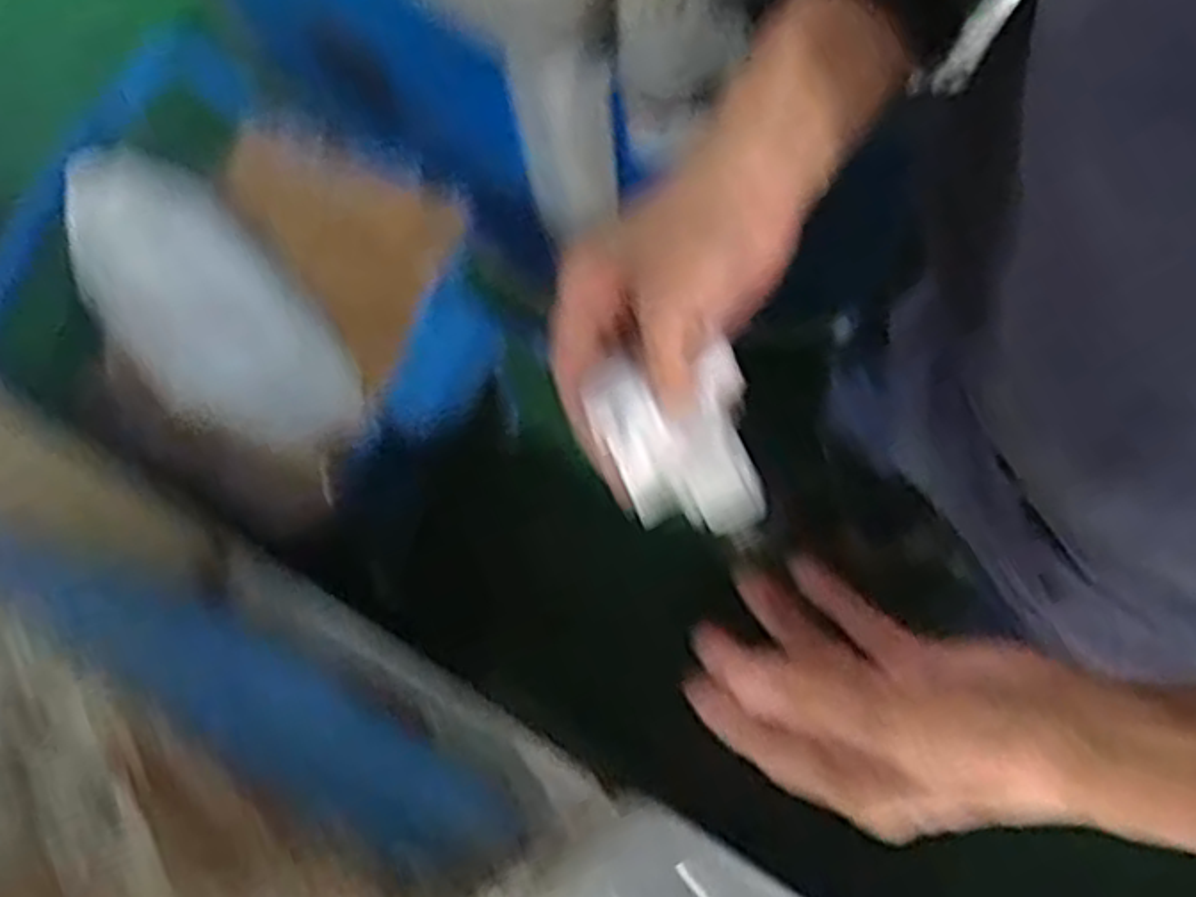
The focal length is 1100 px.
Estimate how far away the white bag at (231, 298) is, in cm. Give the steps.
Edges: (71, 160), (320, 446)
Real span ≈ 30.2 cm
Span in the image = √((320 - 71)² + (446 - 160)²) = 379 px
Distance from the camera = focal length × real span / span in the image = 1100 × 30.2 / 379 = 87.7 cm
